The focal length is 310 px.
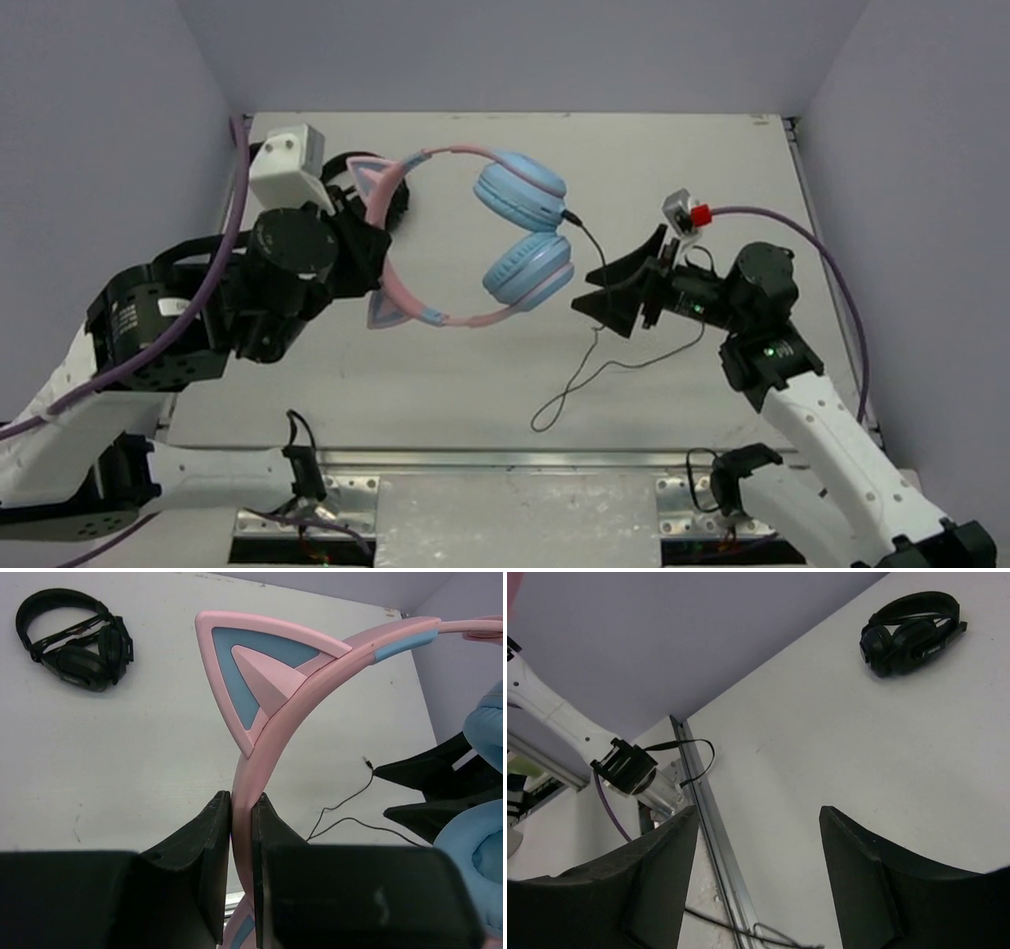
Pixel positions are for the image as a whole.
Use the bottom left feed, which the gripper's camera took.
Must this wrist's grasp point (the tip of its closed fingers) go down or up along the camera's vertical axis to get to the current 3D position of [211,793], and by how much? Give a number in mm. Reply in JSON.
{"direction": "down", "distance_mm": 36}

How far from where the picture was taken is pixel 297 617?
30.19 inches

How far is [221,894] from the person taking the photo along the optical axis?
10.6cm

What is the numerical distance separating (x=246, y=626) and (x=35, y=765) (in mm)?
519

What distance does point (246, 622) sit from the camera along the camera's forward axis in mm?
97

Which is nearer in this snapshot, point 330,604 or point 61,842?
point 61,842

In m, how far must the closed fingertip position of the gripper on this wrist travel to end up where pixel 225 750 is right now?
0.455

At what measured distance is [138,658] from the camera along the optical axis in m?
0.592

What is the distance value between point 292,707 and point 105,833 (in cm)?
47.8

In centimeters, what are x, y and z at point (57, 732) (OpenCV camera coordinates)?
(-32.6, -5.3, 50.7)

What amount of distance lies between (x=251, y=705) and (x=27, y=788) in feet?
1.663

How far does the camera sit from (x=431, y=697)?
858 mm

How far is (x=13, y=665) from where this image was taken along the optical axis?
0.511 metres

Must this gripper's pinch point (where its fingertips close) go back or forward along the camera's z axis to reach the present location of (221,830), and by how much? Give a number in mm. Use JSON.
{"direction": "back", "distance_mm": 45}

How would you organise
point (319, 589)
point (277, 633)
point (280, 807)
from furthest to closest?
point (319, 589), point (280, 807), point (277, 633)

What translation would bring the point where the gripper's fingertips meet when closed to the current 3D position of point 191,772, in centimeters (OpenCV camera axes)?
(-10.9, -0.2, 41.6)

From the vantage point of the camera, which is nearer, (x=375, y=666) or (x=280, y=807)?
(x=280, y=807)

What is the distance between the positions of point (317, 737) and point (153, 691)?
1.171 feet

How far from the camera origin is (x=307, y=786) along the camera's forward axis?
25.17 inches

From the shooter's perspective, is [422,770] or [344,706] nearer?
[422,770]

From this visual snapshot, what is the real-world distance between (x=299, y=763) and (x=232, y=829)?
0.534m

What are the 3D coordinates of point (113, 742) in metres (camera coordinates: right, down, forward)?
(-0.244, -0.039, 0.533)

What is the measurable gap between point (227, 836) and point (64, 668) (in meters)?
0.497

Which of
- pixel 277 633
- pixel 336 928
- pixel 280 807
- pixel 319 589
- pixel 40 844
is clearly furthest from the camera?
pixel 319 589

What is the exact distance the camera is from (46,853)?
3.5 centimetres

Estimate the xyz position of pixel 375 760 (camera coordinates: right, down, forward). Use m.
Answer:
(0.287, -0.011, 0.723)

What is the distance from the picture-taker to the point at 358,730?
731 mm
